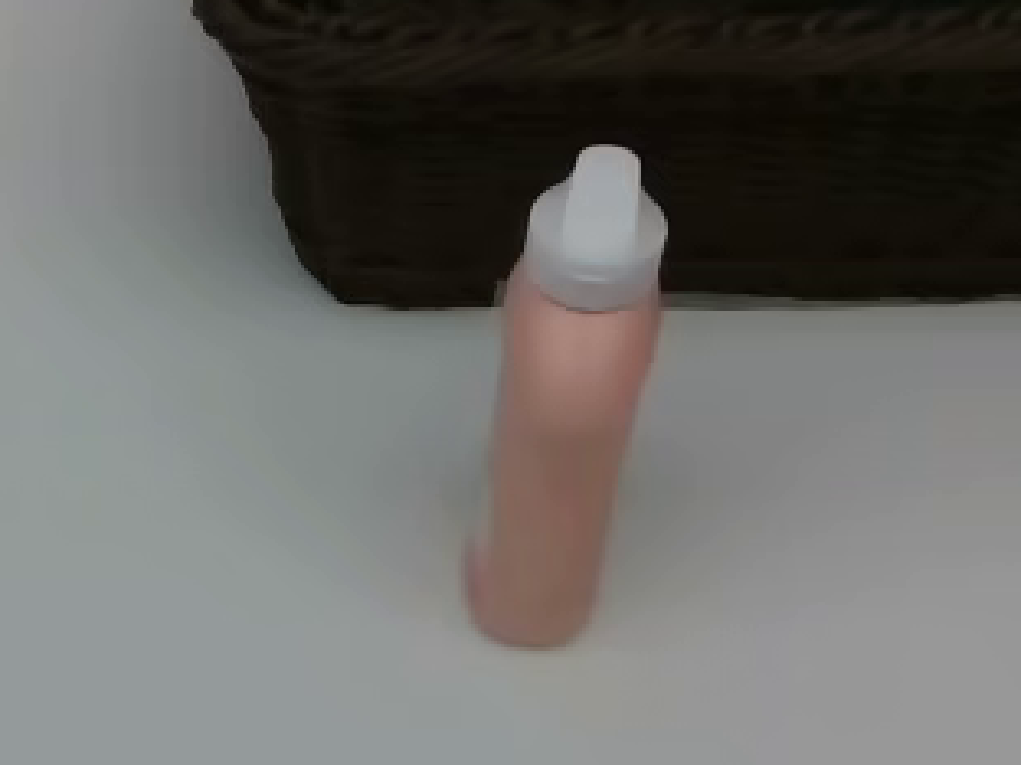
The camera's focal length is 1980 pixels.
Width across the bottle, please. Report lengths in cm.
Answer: 2.7 centimeters, roughly.
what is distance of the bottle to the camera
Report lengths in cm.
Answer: The camera is 39.2 centimeters from the bottle.
